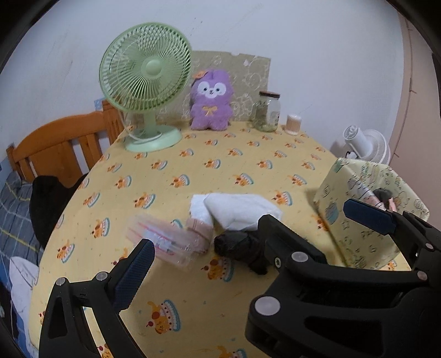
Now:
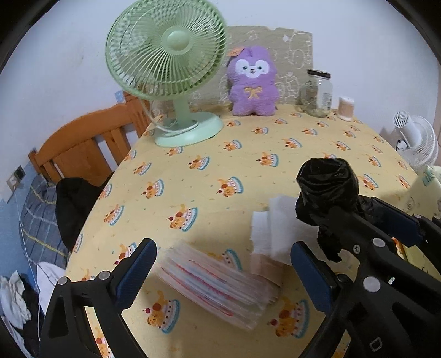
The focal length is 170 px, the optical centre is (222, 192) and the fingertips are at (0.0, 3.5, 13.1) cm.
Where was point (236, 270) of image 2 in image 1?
[178, 229]
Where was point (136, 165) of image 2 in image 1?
[110, 164]
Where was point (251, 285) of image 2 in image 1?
[188, 238]
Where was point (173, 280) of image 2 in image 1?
[136, 236]
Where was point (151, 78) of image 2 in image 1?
[129, 95]
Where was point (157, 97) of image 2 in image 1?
[131, 110]
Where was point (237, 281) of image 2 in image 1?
[178, 235]
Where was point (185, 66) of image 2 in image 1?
[156, 88]
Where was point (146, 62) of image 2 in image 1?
[128, 82]
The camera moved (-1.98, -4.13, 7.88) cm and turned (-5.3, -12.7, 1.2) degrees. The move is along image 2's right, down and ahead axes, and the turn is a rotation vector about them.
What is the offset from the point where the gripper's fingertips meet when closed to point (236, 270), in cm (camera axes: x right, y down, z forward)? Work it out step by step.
Match in image 1: (178, 229)
Lens distortion: small
With the camera's turn undone = (178, 229) rotated by (5.3, 12.7, -1.2) degrees = (218, 212)
Shift in y = 212 - 270 = -58 px
Pixels from centre = 212 - 192 = 20 px
Depth = (focal length * move down - pixels from centre * move ahead) / shift = (170 * (-4.13) - 20 * 7.88) / (-58) = (-702.1 - 157.6) / (-58) = -859.7 / (-58) = 14.8 cm
Right of the camera: about 1.3 cm
Down from the camera: about 7.4 cm
Offset = (right, down, depth) - fingertips = (1.3, 7.4, 14.8) - (0.0, 3.5, 13.1) = (1.3, 3.9, 1.7) cm
Would closing now pinch that exact spot? no
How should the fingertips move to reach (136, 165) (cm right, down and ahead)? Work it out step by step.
Match in image 1: (110, 164)
Lens distortion: too large to triangulate
Estimated depth: about 31.3 cm
Right of the camera: about -17.5 cm
Down from the camera: about -5.6 cm
Offset = (right, down, depth) - fingertips = (-17.5, -5.6, 31.3) - (0.0, 3.5, 13.1) = (-17.5, -9.1, 18.2) cm
Would closing now pinch that exact spot? no
